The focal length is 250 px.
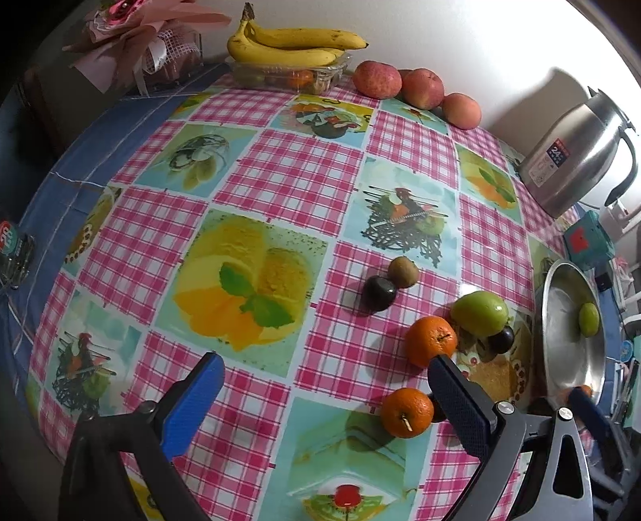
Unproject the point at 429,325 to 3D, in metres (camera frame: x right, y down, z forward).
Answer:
(0.075, 0.044, 0.154)

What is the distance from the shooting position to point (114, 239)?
0.604ft

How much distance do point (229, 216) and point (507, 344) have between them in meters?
0.273

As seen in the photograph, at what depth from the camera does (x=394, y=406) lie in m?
0.133

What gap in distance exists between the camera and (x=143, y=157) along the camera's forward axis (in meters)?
0.234

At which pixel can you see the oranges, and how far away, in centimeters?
(406, 411), 12.7 centimeters

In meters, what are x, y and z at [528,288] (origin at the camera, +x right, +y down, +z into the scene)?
(0.243, 0.026, 0.213)

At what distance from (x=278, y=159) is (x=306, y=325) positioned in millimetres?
172

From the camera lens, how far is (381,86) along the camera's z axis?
307mm

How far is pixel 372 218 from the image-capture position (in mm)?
222

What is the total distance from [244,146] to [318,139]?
0.277ft

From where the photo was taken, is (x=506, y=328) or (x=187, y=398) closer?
(x=187, y=398)

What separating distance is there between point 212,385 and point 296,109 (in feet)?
1.060

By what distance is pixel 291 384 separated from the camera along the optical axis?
15.3 cm

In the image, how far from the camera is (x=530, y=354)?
179 millimetres

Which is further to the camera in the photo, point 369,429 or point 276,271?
point 276,271

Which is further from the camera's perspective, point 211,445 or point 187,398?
point 211,445

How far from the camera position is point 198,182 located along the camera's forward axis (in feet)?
0.723
